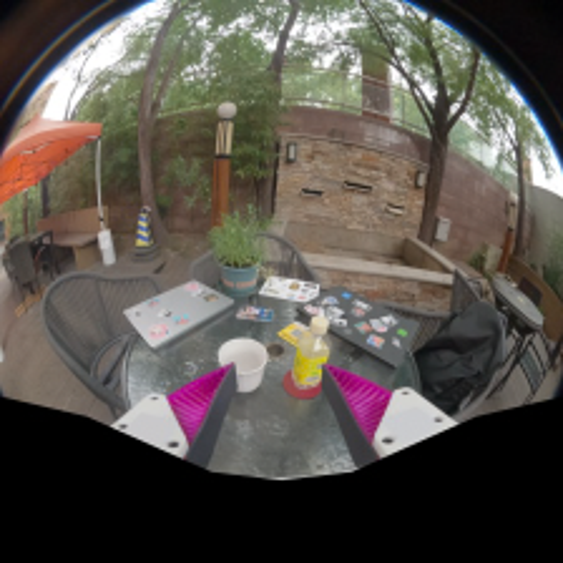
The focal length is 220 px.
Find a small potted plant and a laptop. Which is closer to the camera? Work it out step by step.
Small potted plant: pixel (237, 247), depth ≈ 69.8 cm
Laptop: pixel (164, 317), depth ≈ 57.5 cm
Comparison: 57.5 < 69.8
Closer: laptop
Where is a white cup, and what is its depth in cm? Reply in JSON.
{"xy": [250, 355], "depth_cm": 43.8}
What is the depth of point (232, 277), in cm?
72.0
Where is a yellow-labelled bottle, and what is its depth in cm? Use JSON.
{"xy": [312, 348], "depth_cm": 37.2}
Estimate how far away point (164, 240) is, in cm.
330.1
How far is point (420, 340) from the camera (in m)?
0.83
